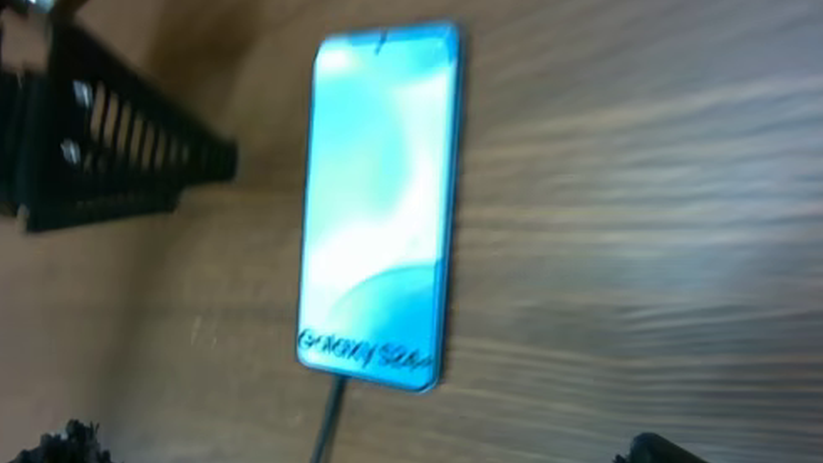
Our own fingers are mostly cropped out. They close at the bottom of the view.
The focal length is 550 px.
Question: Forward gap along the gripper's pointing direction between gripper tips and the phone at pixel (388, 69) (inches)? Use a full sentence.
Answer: The approach depth from the fingertips to the phone at pixel (388, 69) is about 7.2 in.

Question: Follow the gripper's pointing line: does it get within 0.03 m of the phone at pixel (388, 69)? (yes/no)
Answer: no

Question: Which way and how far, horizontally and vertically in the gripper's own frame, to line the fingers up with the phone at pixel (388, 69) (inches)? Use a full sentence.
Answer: The in-plane displacement from the gripper axis to the phone at pixel (388, 69) amounts to 0.2 in to the right and 1.9 in up.

